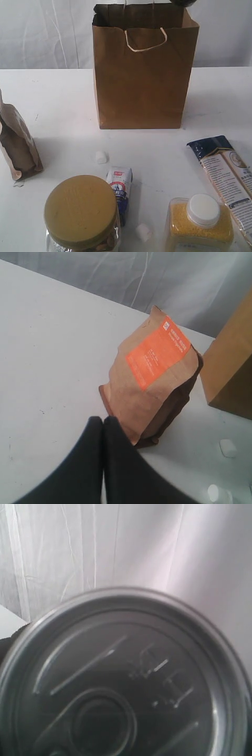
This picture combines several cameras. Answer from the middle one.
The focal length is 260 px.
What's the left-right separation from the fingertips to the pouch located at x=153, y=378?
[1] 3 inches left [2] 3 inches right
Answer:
[2] 3 inches right
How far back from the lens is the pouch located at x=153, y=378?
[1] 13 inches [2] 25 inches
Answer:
[1] 13 inches
